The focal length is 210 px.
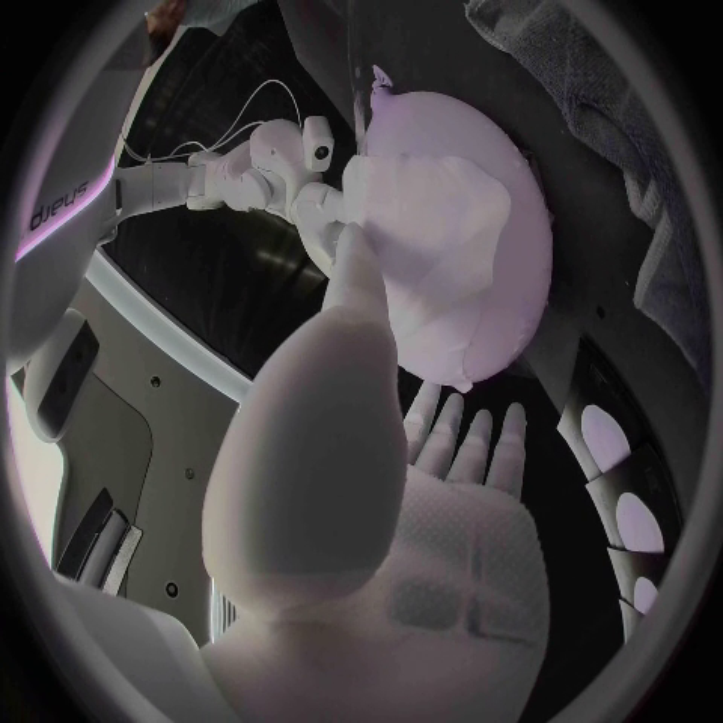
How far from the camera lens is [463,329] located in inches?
3.89

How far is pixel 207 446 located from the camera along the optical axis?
112.1 cm

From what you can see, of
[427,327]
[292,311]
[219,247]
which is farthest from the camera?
[292,311]

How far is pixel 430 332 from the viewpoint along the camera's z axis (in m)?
0.107

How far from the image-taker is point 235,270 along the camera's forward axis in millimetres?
1081

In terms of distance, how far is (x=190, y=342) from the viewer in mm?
1216

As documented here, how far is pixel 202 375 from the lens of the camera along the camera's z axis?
1250mm

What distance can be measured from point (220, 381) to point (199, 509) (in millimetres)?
783

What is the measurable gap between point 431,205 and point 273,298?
136.2cm

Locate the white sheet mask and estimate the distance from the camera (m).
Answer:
[437,211], 0.081 m

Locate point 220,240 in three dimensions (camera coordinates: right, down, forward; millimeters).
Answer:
(-844, -579, 949)

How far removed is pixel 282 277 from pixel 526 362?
4.192ft

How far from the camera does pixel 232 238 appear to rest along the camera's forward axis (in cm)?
96.3

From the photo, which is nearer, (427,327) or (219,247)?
(427,327)

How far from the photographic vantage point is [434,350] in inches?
4.39

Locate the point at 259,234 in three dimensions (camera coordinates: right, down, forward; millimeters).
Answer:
(-593, -589, 992)

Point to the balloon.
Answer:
(526, 249)

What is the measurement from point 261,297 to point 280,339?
0.989 ft
